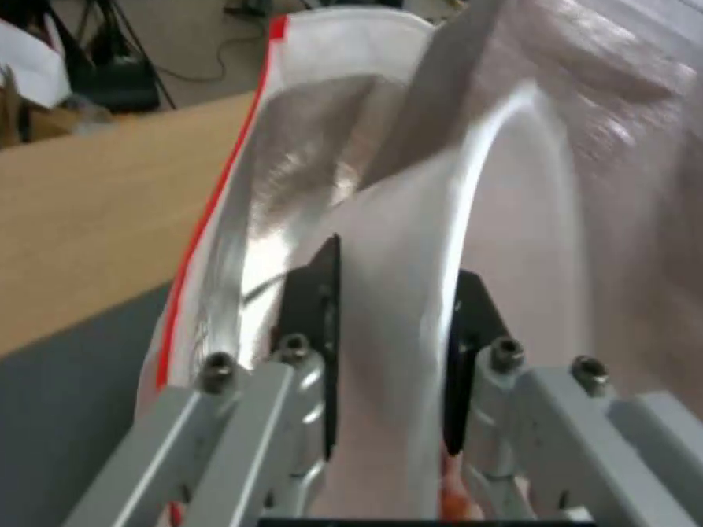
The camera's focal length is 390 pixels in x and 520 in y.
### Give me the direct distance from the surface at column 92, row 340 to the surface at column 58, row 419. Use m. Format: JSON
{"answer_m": 0.063}

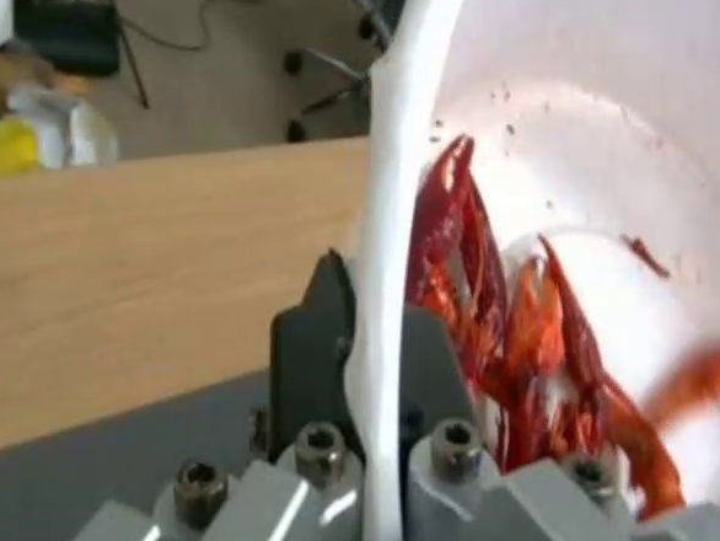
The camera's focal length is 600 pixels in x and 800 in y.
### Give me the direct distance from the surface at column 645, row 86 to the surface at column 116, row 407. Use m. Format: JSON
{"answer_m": 0.435}

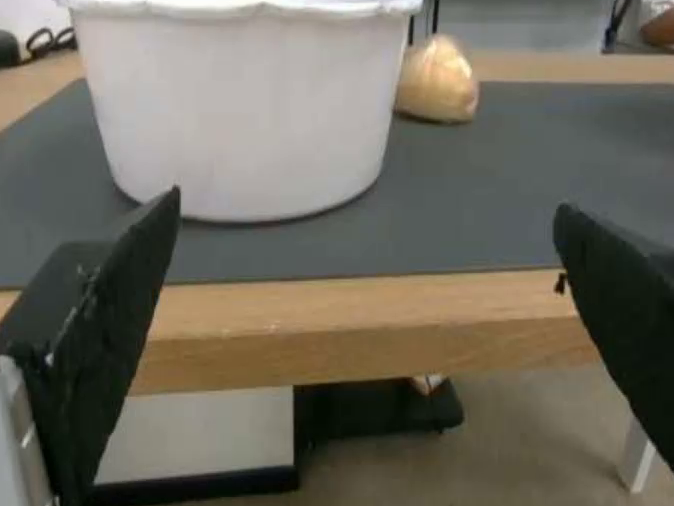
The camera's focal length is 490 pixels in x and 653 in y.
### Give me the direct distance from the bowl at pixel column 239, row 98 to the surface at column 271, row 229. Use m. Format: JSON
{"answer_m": 0.065}

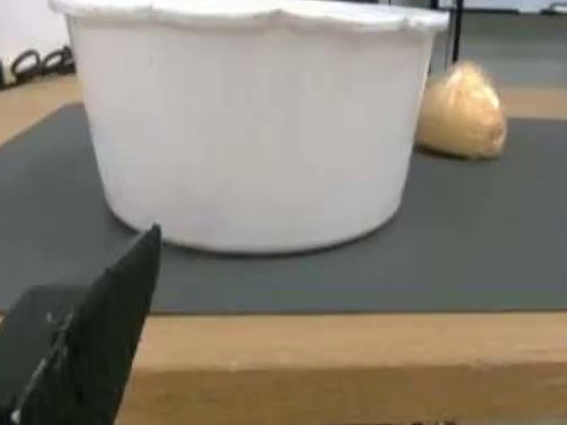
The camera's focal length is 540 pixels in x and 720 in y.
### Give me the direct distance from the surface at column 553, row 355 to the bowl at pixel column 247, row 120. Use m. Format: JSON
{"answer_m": 0.171}

